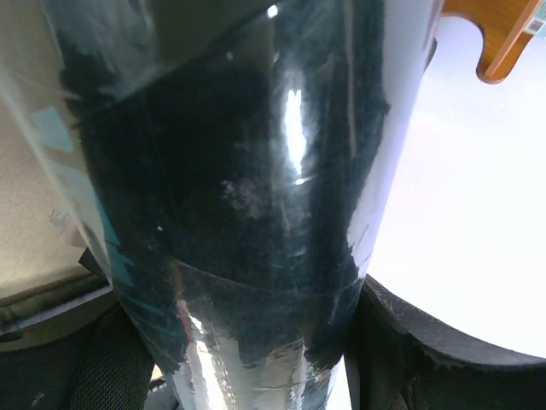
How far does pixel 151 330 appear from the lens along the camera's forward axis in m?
0.090

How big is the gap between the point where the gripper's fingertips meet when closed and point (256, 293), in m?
0.073

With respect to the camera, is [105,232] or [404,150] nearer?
[105,232]

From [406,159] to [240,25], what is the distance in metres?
0.992

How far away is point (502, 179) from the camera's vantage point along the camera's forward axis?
901 millimetres

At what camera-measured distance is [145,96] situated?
51 millimetres

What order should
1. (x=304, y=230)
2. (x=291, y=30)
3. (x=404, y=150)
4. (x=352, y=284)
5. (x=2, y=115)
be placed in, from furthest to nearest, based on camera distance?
1. (x=404, y=150)
2. (x=2, y=115)
3. (x=352, y=284)
4. (x=304, y=230)
5. (x=291, y=30)

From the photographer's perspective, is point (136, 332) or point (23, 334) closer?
point (23, 334)

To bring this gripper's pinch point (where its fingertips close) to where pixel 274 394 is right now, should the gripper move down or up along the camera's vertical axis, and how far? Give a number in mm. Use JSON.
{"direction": "down", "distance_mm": 26}

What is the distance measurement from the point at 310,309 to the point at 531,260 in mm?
985

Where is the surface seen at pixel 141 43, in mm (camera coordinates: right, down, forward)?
(-17, -21, 48)

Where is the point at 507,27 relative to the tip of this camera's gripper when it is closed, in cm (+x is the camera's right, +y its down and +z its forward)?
(31.0, -25.7, 32.1)

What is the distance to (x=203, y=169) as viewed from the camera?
2.27 inches

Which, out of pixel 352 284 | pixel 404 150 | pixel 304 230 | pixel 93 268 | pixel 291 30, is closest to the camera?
pixel 291 30

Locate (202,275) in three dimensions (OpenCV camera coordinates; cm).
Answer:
(-1.4, 1.4, 7.2)

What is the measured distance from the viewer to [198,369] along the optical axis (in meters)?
0.094

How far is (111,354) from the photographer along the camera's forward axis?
0.093 m

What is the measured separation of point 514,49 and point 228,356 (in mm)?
554

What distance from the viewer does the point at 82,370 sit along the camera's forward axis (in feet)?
0.258

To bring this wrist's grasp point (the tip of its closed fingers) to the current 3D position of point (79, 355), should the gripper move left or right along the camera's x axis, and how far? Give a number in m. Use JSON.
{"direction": "left", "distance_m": 0.036}

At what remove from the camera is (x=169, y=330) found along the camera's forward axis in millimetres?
86

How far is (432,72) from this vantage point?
2.586ft

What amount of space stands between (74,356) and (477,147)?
3.417ft

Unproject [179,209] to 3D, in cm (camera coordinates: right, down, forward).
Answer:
(-1.6, 0.1, 6.2)

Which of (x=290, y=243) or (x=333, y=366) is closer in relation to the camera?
(x=290, y=243)

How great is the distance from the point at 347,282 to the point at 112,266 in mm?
53

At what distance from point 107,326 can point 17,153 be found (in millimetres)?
109
